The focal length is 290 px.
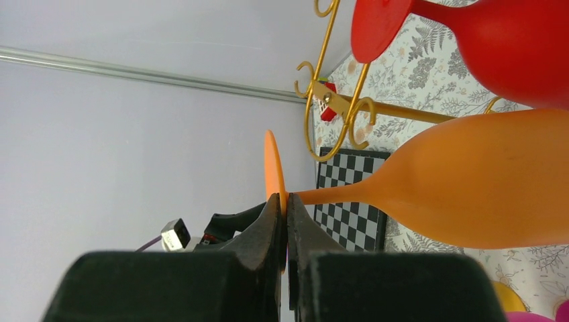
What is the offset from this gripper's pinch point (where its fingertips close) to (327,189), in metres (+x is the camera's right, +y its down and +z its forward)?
(0.023, -0.005, 0.008)

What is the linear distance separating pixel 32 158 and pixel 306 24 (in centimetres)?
80.5

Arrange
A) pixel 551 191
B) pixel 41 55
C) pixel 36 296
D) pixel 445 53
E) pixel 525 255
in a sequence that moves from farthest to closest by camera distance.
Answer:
pixel 41 55, pixel 36 296, pixel 445 53, pixel 525 255, pixel 551 191

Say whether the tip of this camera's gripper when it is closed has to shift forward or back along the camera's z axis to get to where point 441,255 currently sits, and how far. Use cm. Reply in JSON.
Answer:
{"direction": "back", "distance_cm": 11.6}

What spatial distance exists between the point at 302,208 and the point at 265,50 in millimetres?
783

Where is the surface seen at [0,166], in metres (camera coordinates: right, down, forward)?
(-0.740, 0.006, 0.741)

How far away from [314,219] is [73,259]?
672mm

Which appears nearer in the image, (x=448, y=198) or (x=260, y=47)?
(x=448, y=198)

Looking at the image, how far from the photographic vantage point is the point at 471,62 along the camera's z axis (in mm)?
200

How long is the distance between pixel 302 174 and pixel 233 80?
0.404 m

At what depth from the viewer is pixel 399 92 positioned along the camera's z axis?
63.0 cm

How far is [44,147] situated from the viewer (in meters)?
0.782

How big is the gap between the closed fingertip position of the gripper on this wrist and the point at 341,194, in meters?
0.032

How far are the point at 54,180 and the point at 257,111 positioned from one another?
633mm

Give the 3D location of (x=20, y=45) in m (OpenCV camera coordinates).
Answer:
(-0.714, -0.317, 0.770)

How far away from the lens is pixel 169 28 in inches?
28.45

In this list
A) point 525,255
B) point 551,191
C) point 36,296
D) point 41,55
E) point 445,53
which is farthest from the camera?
point 41,55

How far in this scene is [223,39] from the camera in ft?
2.521

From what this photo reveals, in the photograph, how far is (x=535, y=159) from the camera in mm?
136

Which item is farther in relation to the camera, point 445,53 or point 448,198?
point 445,53

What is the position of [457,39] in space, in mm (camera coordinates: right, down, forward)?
(116, -85, 194)

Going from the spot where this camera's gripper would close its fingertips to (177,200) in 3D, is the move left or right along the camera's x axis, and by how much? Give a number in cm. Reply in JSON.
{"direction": "left", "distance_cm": 33.2}

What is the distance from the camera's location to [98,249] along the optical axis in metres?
0.777

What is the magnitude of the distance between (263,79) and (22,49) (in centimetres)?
67.2

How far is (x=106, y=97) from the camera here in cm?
86.4

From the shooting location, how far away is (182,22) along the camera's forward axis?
2.307 ft

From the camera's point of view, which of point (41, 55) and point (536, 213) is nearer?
point (536, 213)
